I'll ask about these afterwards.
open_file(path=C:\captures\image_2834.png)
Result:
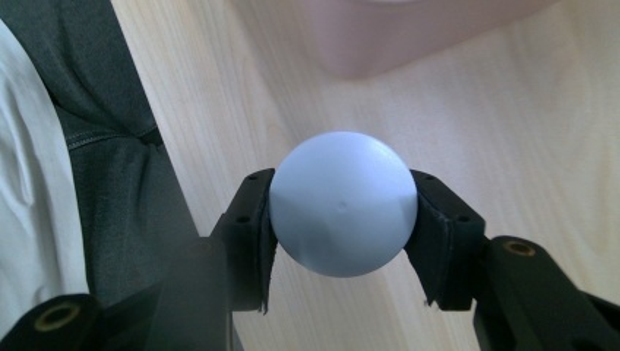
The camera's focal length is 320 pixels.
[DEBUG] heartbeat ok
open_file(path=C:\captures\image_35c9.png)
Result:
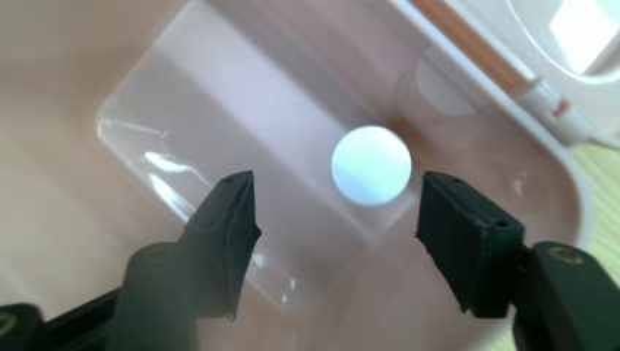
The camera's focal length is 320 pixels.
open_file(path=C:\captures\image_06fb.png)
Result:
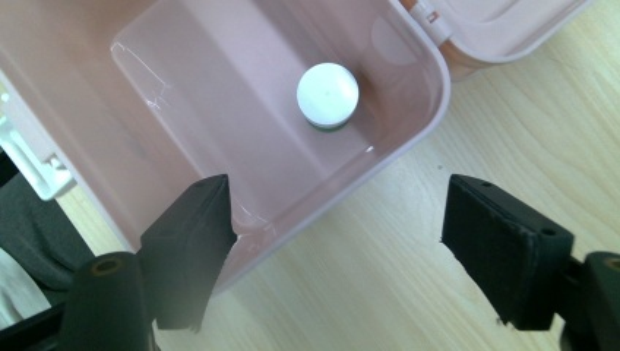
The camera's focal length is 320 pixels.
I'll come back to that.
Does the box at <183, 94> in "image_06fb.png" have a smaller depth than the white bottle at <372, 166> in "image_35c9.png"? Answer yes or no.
No.
